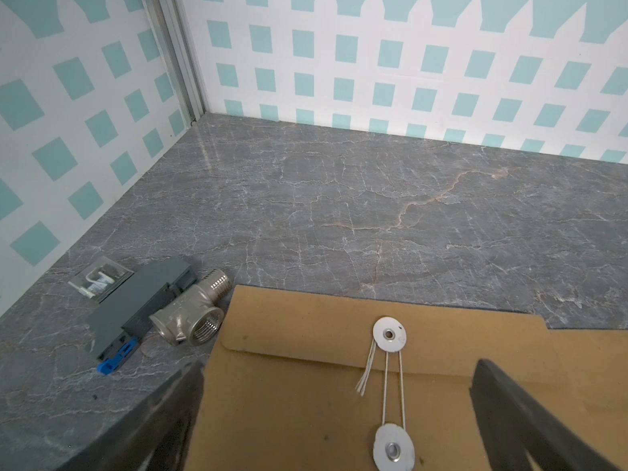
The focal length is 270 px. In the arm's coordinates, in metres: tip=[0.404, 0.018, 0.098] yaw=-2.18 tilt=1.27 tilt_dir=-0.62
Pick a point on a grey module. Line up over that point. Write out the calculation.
Grey module: pixel (163, 279)
Going straight down, the gripper lands at: (331, 434)
Error right in the picture: about -0.123 m
Error up in the picture: about 0.081 m
Picture right, in the arm's axes = (cos(yaw), sin(yaw)) = (cos(-2.18), sin(-2.18)) = (-0.572, -0.820)
Picture up, in the arm's axes = (-sin(yaw), cos(yaw)) = (0.820, -0.572)
Move = error right * picture right + error up * picture up = -0.123 * (-0.572, -0.820) + 0.081 * (0.820, -0.572) = (0.137, 0.055) m
New position = tip + move = (0.404, 0.018) + (0.137, 0.055) = (0.541, 0.073) m
Distance to move = sqrt(0.137^2 + 0.055^2) = 0.148 m
Already lined up (within 0.02 m)? 0.148 >= 0.02, so no
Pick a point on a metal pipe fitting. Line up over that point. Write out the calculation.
Metal pipe fitting: pixel (190, 319)
Going straight down, the gripper lands at: (331, 434)
Error right in the picture: about -0.093 m
Error up in the picture: about 0.052 m
Picture right, in the arm's axes = (cos(yaw), sin(yaw)) = (cos(-2.18), sin(-2.18)) = (-0.572, -0.820)
Picture up, in the arm's axes = (-sin(yaw), cos(yaw)) = (0.820, -0.572)
Move = error right * picture right + error up * picture up = -0.093 * (-0.572, -0.820) + 0.052 * (0.820, -0.572) = (0.096, 0.047) m
New position = tip + move = (0.404, 0.018) + (0.096, 0.047) = (0.500, 0.065) m
Distance to move = sqrt(0.096^2 + 0.047^2) = 0.107 m
Already lined up (within 0.02 m)? 0.107 >= 0.02, so no
